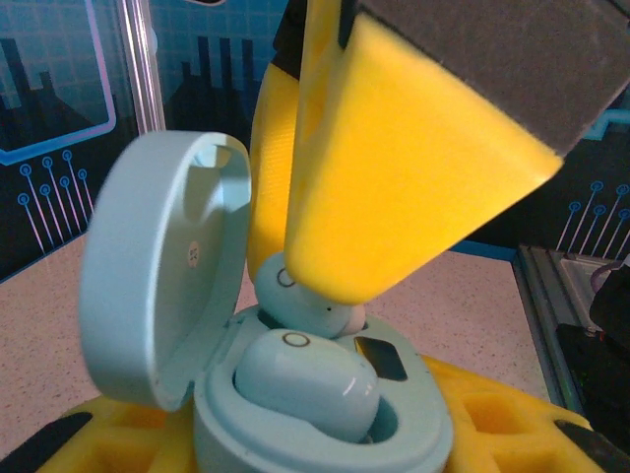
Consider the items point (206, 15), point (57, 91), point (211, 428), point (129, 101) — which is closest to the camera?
point (211, 428)

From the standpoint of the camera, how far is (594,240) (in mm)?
635

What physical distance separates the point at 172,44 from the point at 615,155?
75.5 centimetres

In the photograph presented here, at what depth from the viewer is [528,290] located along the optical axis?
566 millimetres

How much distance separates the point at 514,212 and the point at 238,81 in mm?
535

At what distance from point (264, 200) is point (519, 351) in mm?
471

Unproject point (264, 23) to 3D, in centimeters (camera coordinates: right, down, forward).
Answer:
(-8.4, -35.1, 62.8)

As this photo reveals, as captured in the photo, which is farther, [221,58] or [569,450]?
[221,58]

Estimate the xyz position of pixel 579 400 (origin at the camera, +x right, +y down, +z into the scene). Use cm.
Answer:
(27.7, 17.2, 39.7)

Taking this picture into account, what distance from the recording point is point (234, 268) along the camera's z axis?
0.299 ft

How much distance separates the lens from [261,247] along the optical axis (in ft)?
0.301

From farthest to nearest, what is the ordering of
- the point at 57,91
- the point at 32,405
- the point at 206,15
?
the point at 206,15
the point at 57,91
the point at 32,405

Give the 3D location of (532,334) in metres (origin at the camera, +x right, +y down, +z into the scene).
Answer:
(0.277, 0.126, 0.485)

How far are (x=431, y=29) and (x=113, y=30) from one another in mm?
777

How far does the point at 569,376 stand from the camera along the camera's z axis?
16.70 inches

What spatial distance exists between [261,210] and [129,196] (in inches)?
1.69

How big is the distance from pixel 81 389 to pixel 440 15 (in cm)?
46.1

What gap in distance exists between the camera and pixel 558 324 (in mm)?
497

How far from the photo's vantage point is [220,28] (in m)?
0.652

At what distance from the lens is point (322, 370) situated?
2.41 inches

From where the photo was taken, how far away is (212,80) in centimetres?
70.0

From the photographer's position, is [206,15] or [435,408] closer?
[435,408]

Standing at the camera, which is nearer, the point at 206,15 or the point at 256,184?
the point at 256,184
